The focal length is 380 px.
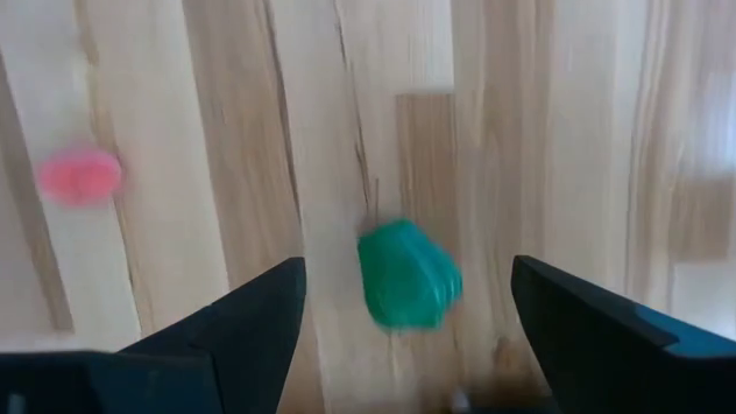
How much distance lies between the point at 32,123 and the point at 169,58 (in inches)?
3.04

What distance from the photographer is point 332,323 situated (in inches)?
8.80

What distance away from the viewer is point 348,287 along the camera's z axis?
0.219 m

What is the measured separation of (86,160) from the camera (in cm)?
18.6

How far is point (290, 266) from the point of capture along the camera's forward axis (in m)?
0.096

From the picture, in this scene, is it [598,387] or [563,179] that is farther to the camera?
[563,179]

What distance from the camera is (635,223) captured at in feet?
0.723

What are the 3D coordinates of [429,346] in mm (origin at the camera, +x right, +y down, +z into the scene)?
(37, 85, 229)

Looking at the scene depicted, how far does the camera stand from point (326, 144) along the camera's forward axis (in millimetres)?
203

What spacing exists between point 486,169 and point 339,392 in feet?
0.524

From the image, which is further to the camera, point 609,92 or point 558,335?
point 609,92

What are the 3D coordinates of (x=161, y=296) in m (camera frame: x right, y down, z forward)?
(-0.116, 0.051, 0.215)

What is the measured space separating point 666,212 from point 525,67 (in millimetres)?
124

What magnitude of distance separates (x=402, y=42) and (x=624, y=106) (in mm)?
130

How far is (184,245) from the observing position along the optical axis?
21.0cm

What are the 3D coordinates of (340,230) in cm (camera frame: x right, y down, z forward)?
(-1.5, 1.3, 21.3)

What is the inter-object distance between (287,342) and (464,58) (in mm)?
169

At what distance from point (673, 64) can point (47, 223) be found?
0.351m

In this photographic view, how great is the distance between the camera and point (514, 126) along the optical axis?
206 mm

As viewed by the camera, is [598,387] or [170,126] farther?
[170,126]

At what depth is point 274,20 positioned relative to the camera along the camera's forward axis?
190 mm
